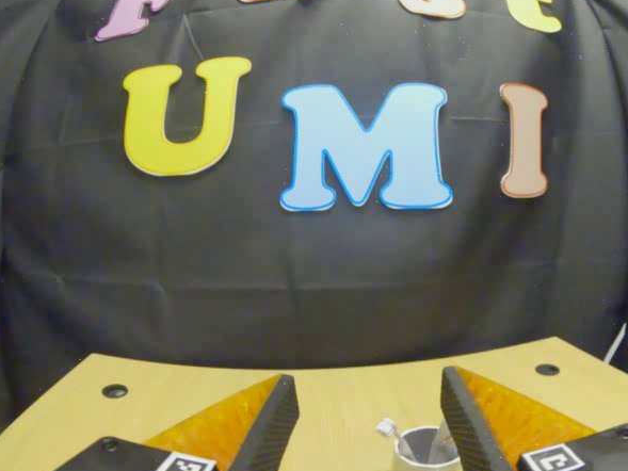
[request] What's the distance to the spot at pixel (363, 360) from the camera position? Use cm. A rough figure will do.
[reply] It's about 76 cm away.
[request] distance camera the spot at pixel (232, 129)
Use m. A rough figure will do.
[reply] The camera is 0.70 m from the spot at pixel (232, 129).
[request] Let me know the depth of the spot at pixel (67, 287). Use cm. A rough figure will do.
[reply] It's 73 cm away.
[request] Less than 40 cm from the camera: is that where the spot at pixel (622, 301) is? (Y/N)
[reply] N.
